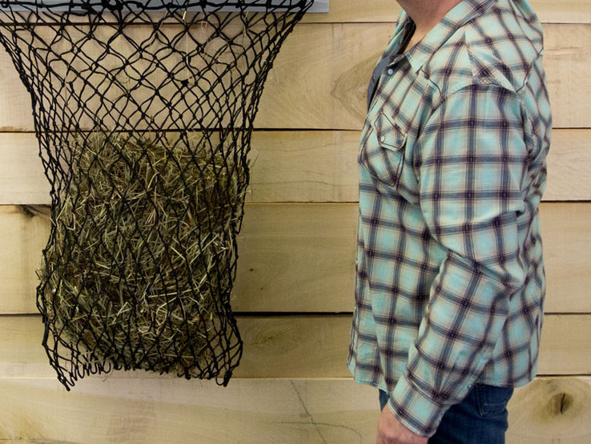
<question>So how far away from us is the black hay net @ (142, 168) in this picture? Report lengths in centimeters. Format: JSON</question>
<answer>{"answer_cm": 223.0}</answer>
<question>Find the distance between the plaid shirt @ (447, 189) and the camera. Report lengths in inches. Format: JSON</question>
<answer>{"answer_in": 68.7}</answer>
